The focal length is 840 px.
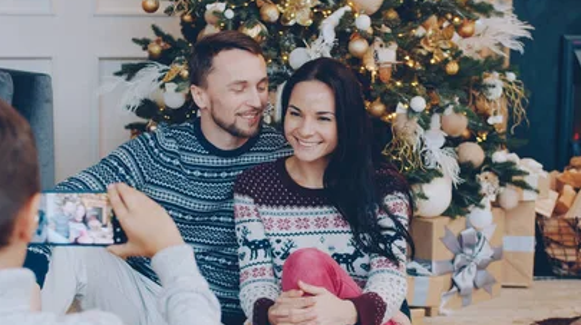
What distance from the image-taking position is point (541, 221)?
2.94 metres

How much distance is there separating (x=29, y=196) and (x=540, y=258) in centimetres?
265

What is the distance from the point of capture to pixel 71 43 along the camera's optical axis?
3.34 metres

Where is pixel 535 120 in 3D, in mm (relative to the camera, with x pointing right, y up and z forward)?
(942, 159, 3301)

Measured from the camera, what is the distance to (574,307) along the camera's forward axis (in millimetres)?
2611

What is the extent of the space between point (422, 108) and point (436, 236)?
45cm

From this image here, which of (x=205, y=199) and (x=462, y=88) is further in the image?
(x=462, y=88)

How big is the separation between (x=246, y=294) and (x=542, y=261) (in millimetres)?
1755

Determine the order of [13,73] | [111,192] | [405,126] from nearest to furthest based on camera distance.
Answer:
[111,192]
[405,126]
[13,73]

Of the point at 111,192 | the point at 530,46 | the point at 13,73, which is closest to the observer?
the point at 111,192

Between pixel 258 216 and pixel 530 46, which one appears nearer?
pixel 258 216

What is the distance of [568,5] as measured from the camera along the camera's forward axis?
10.7 ft

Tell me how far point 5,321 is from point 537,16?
2836 millimetres

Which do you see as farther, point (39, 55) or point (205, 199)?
point (39, 55)

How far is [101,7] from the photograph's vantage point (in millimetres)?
3346

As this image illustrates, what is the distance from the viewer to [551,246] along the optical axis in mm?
2950

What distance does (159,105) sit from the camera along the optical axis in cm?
254

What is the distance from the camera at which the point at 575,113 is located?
133 inches

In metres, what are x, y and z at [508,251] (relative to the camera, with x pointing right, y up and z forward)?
(0.72, -0.29, 2.81)

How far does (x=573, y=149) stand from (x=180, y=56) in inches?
66.0

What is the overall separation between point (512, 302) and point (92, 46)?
1.87m

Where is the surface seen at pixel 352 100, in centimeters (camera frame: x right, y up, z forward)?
(13, 13, 179)

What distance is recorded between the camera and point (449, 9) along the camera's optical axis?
245 centimetres
